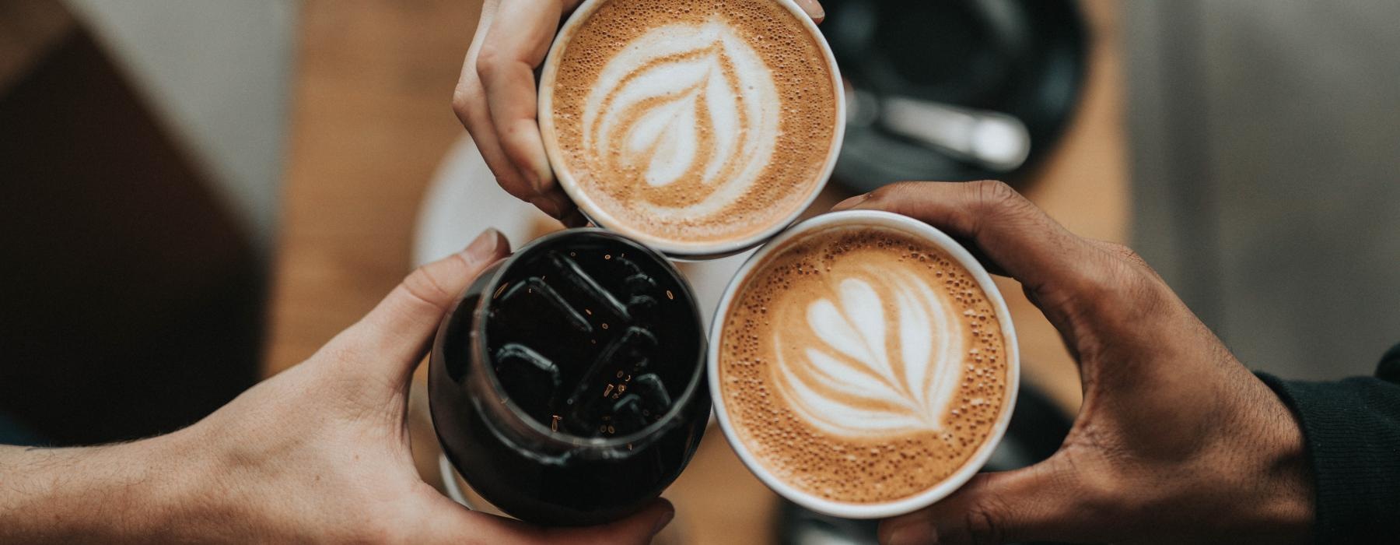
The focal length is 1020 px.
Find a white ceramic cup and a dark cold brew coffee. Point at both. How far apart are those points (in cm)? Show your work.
White ceramic cup: pixel (937, 488), depth ≈ 30.6 cm
Dark cold brew coffee: pixel (572, 378), depth ≈ 29.0 cm
Difference across the image ≈ 11.4 cm
Depth difference = 30.6 − 29.0 = 1.6 cm
Total distance = √(difference across the image² + depth difference²) = √(11.4² + 1.6²) = 11.5 cm
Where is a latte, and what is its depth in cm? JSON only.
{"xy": [862, 363], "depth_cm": 32.1}
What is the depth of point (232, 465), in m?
0.33
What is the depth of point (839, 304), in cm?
32.6
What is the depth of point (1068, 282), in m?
0.32
